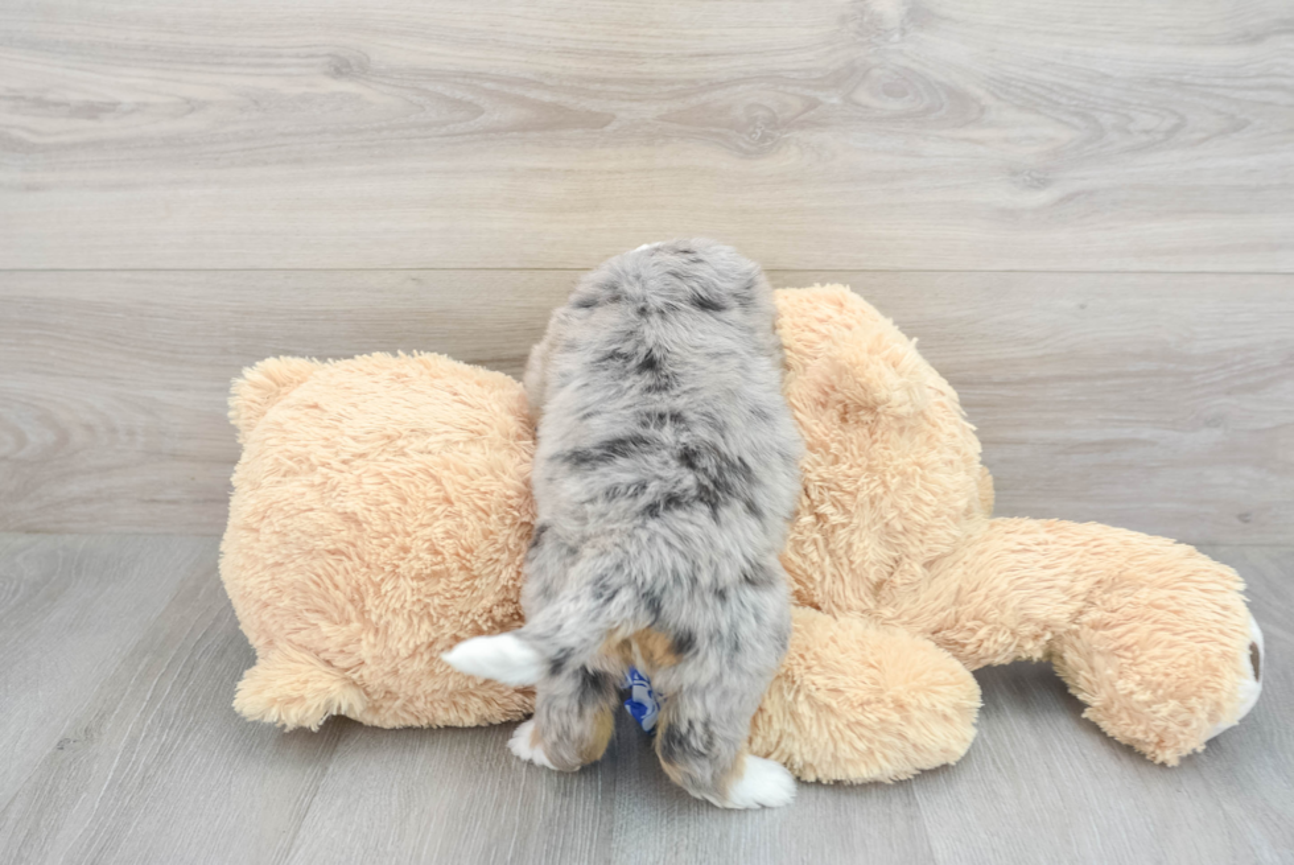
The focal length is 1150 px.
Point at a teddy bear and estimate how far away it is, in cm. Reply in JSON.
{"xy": [862, 563], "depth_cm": 68.6}
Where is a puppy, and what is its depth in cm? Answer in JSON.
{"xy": [655, 518], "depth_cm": 57.4}
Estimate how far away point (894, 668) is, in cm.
64.9
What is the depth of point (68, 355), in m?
0.831
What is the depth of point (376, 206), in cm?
77.3
